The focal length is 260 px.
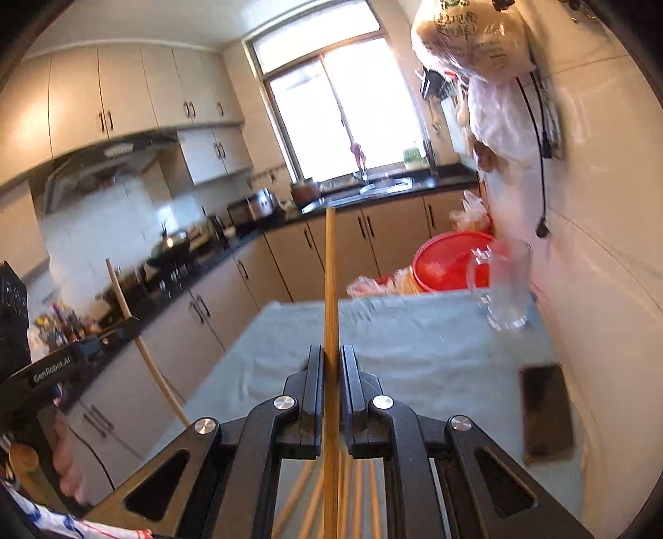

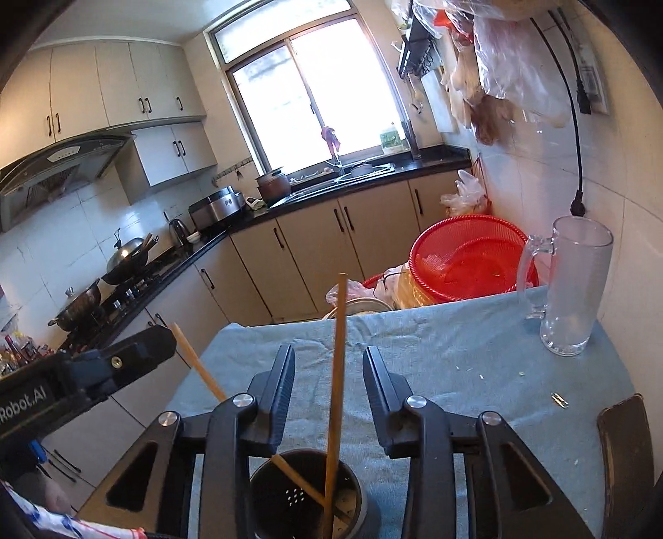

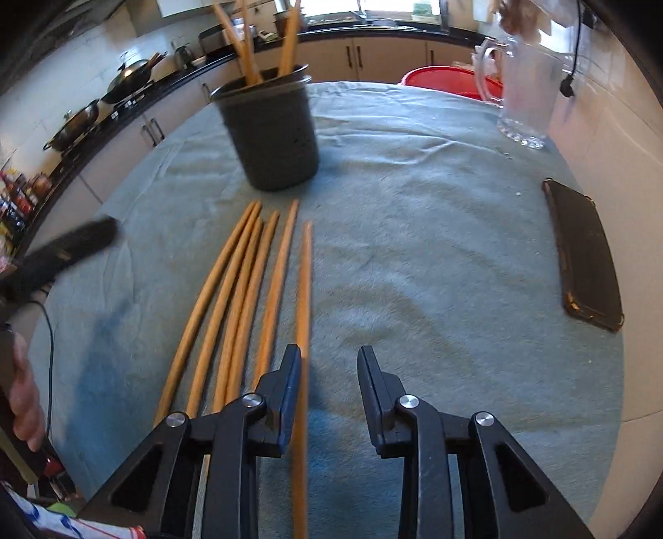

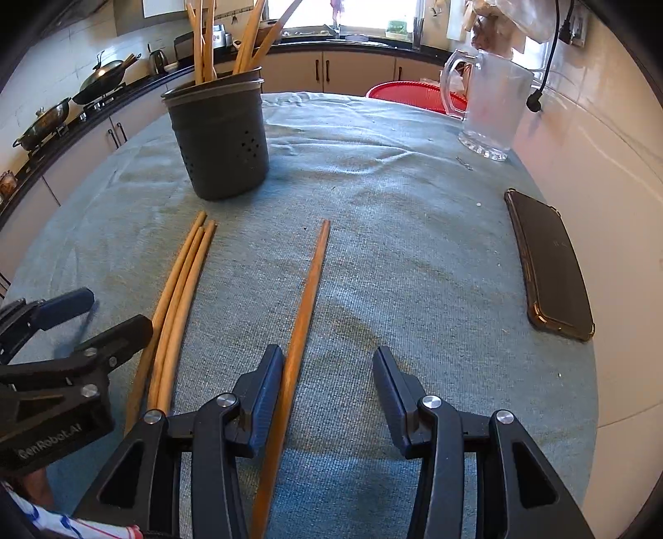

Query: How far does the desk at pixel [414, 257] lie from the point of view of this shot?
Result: 16.1 cm
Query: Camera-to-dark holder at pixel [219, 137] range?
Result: 14.9 cm
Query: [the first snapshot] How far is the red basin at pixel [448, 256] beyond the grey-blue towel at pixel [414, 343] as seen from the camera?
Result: 44.4 cm
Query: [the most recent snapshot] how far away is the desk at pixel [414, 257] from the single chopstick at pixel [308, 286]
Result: 7.2 cm
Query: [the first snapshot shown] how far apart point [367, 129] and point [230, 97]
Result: 120.8 cm
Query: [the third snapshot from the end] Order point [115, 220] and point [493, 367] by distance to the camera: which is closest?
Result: Point [493, 367]
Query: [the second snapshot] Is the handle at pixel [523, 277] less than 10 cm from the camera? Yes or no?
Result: No
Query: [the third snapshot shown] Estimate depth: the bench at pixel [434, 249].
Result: 16.3 cm
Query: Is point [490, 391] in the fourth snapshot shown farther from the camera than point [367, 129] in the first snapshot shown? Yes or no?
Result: No
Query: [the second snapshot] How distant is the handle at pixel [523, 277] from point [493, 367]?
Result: 10.9 cm
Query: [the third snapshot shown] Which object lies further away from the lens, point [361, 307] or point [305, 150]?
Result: Point [305, 150]
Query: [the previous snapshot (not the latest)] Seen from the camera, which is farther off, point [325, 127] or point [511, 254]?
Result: Point [325, 127]
